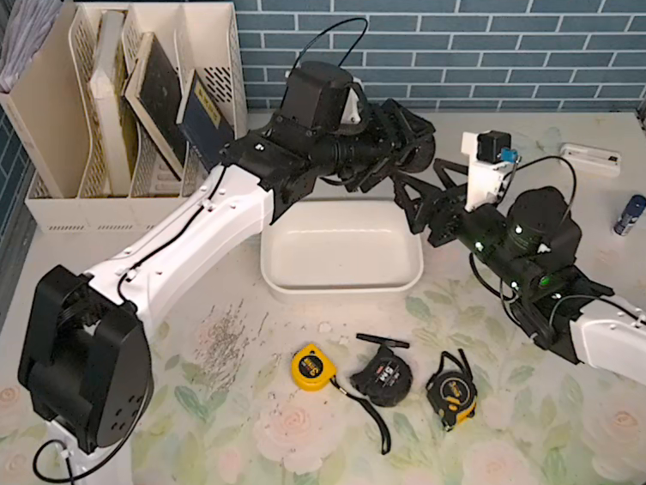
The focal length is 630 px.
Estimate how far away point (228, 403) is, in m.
0.880
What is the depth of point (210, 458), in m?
0.834
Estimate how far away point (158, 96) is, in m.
1.029
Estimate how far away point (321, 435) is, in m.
0.851
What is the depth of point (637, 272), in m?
1.022
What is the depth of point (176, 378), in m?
0.902
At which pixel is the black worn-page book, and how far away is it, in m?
(152, 94), 1.004 m
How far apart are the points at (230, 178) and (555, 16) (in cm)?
76.7
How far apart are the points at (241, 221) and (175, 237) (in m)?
0.064
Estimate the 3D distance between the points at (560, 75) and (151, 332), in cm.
96.4
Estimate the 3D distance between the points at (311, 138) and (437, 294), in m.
0.456
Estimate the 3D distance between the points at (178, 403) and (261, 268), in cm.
21.7
